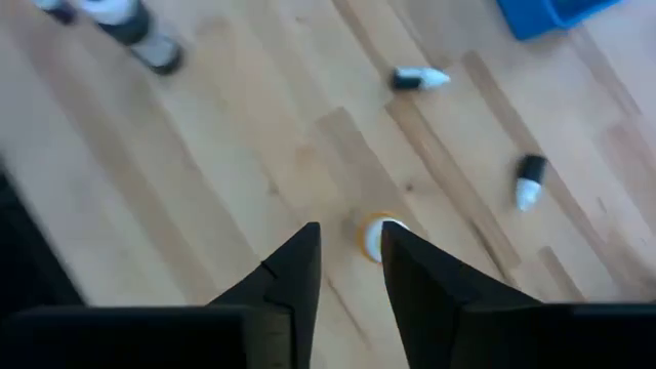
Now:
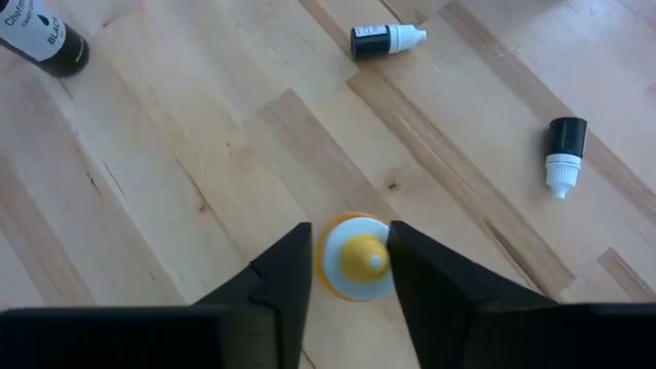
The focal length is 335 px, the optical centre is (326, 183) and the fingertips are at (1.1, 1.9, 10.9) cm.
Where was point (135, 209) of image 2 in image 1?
[222, 187]
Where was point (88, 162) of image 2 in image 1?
[184, 147]
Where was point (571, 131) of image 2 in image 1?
[536, 166]
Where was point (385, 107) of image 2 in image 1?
[411, 129]
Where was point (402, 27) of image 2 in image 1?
[432, 70]
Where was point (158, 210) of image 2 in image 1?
[239, 190]
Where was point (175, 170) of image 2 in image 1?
[253, 160]
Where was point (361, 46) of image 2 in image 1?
[400, 82]
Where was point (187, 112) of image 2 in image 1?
[262, 116]
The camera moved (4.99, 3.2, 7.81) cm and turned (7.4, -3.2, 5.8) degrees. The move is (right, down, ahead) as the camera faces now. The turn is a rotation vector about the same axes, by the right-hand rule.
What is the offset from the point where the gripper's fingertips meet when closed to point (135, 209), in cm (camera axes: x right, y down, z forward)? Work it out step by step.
Match in image 1: (222, 187)
Lens distortion: small
With the camera's turn undone = (222, 187) rotated by (-7.4, 3.2, -5.8) degrees = (244, 240)
Shift in x = 244 - 135 = 109 px
Pixels from centre = 244 - 326 = -82 px
Depth = (focal length * move right - pixels from centre * move ahead) / shift = (335 * 4.99 - (-82) * 7.81) / 109 = (1671.65 - (-640.42)) / 109 = 2312.07 / 109 = 21.2 cm
Right of the camera = (x - centre x) * depth / focal length = (135 - 326) * 21.2 / 335 = -12.1 cm
Down from the camera = (y - centre y) * depth / focal length = (209 - 183) * 21.2 / 335 = 1.6 cm
From the fingertips = (right, down, depth) - fingertips = (-12.1, 1.6, 21.2) - (1.1, 1.9, 10.9) = (-13.2, -0.3, 10.3) cm
Would closing now pinch that exact spot? no
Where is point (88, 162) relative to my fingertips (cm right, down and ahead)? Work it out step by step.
Match in image 1: (184, 147)
Lens distortion: small
With the camera's turn undone = (184, 147) rotated by (-7.4, 3.2, -5.8) degrees = (205, 204)
Shift in x = 205 - 88 = 117 px
Pixels from centre = 205 - 326 = -121 px
Depth = (focal length * move right - pixels from centre * move ahead) / shift = (335 * 4.99 - (-121) * 7.81) / 117 = (1671.65 - (-945.01)) / 117 = 2616.66 / 117 = 22.4 cm
Right of the camera: about -16.2 cm
Down from the camera: about -1.4 cm
From the fingertips = (right, down, depth) - fingertips = (-16.2, -1.4, 22.4) - (1.1, 1.9, 10.9) = (-17.3, -3.3, 11.5) cm
Would closing now pinch that exact spot? no
